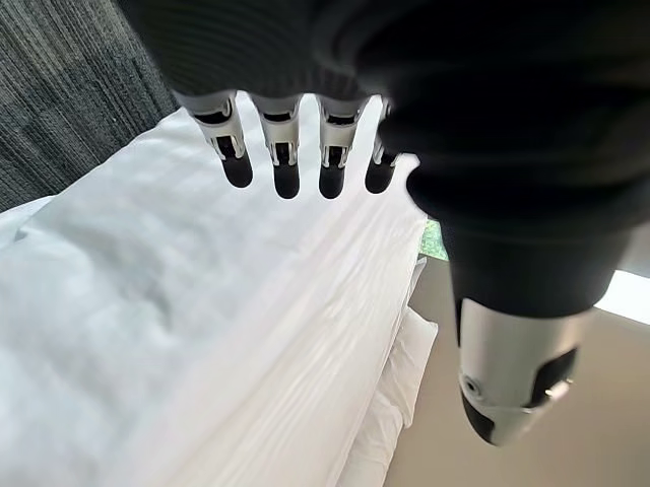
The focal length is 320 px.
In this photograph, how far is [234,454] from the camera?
1.029ft

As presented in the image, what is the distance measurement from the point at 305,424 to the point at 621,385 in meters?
1.470

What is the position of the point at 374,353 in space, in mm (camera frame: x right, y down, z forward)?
(136, 294, 1010)

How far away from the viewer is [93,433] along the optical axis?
0.211m

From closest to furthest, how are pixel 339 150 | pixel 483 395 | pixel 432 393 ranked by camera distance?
pixel 483 395
pixel 339 150
pixel 432 393

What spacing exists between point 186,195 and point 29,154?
0.479 m

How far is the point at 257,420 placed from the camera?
0.331 meters

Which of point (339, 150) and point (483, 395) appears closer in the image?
point (483, 395)

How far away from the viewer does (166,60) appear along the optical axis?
0.224 ft

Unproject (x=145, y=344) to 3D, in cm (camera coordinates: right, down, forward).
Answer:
(-14.2, 6.4, 24.4)

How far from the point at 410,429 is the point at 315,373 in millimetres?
1143

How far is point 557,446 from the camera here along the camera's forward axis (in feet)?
4.173

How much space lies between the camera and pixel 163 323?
10.00 inches

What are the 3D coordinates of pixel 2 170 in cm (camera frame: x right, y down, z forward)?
(-56.9, -15.7, 54.4)

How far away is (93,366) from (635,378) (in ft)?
5.988

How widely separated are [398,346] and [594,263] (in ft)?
4.949

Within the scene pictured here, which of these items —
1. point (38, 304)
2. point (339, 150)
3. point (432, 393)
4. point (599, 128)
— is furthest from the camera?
point (432, 393)

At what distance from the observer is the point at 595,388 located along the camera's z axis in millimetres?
1318

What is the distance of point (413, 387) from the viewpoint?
1.417 m

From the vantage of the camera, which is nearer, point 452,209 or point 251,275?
point 452,209

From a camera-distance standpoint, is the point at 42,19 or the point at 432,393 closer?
the point at 42,19

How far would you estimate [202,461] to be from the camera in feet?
0.857

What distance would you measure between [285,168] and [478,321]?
122 millimetres
